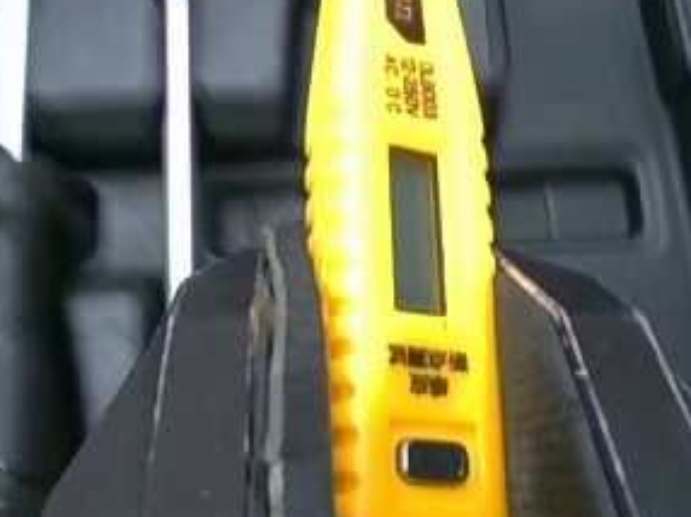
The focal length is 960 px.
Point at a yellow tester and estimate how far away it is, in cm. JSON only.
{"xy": [409, 279], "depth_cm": 8.3}
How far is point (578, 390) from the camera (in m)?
0.067
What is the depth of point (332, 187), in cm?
8.6
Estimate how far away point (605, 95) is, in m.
0.152
